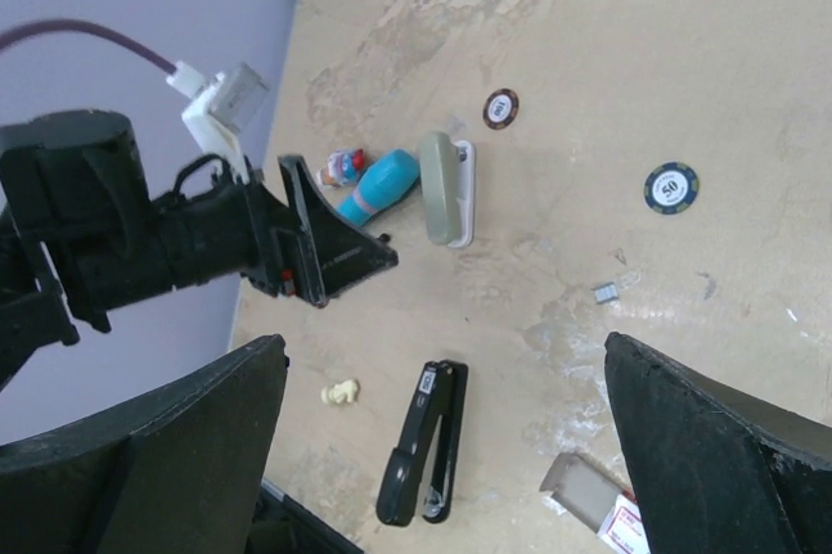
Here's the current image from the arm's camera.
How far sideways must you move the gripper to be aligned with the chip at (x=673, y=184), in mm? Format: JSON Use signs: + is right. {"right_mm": 173}
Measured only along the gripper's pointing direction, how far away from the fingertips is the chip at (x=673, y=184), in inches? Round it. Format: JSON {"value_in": 10}
